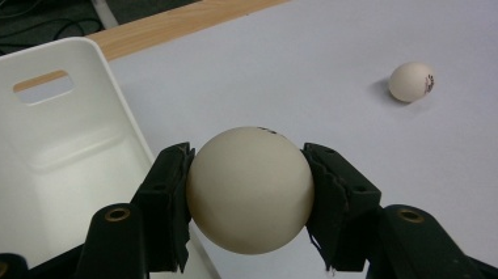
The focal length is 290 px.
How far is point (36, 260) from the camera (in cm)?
19.5
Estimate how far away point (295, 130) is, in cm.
28.2
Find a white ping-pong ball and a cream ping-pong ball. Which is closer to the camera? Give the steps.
White ping-pong ball: pixel (412, 79), depth ~ 27.7 cm
Cream ping-pong ball: pixel (249, 191), depth ~ 7.6 cm
Depths: 7.6 < 27.7
Closer to the camera: cream ping-pong ball
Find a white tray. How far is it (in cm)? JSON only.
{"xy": [51, 157], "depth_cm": 25.7}
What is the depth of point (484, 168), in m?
0.259
